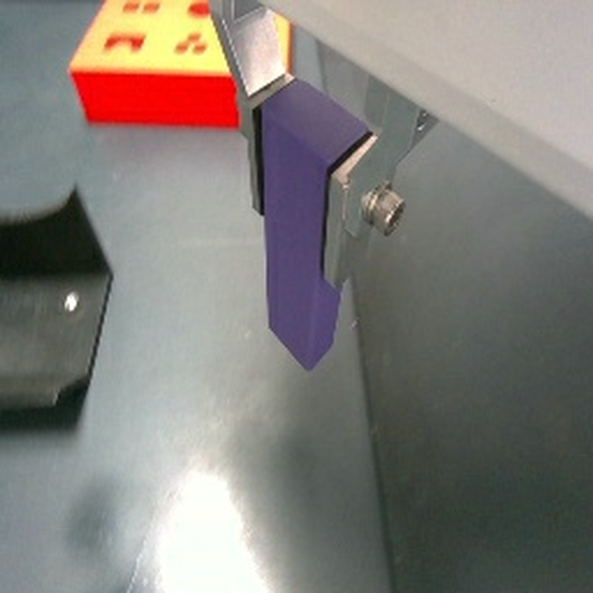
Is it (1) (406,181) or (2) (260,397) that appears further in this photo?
(1) (406,181)

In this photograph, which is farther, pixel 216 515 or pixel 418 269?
pixel 418 269

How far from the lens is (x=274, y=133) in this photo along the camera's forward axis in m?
0.131

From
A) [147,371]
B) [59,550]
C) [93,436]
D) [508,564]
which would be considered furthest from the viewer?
[147,371]

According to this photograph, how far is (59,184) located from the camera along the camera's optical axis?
364 millimetres

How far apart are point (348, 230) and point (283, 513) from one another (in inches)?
6.24

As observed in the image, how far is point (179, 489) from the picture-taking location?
0.233 m

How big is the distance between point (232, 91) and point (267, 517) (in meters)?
0.315

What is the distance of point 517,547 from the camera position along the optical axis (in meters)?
0.166

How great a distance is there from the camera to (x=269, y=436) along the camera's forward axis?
0.251 m

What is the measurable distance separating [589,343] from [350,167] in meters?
0.141

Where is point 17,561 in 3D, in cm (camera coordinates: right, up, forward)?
(-16.2, -11.8, 21.3)

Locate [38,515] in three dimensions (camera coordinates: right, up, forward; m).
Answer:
(-0.158, -0.103, 0.225)

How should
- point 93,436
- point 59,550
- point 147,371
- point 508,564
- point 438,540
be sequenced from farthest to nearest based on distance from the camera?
1. point 147,371
2. point 93,436
3. point 59,550
4. point 438,540
5. point 508,564

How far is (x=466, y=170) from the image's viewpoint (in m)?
0.250

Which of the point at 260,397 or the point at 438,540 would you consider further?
the point at 260,397

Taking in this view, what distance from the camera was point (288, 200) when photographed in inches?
5.65

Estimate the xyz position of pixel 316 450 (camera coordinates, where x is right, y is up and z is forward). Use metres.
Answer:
(0.018, -0.079, 0.247)

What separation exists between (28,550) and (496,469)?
0.883ft

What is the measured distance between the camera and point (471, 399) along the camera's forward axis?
202 millimetres

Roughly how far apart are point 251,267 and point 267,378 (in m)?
0.083

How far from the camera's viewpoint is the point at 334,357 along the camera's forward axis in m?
0.280

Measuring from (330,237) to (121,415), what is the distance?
0.648ft
